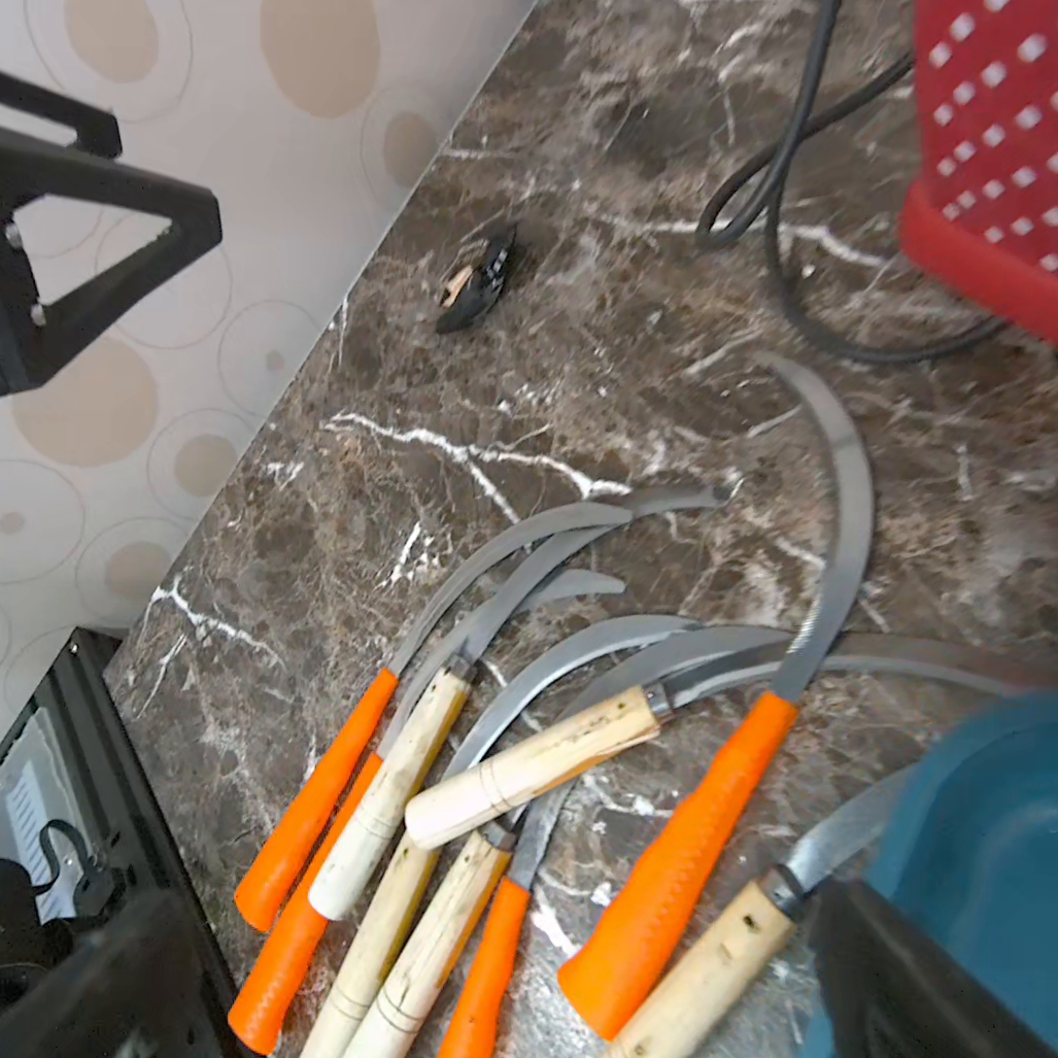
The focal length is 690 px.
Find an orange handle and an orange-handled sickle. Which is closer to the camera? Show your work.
Orange handle: pixel (607, 981), depth ≈ 28.1 cm
Orange-handled sickle: pixel (257, 1015), depth ≈ 35.9 cm
Depths: 28.1 < 35.9
Closer: orange handle
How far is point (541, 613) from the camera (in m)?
0.377
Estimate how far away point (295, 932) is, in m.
0.368
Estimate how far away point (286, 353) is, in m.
0.660
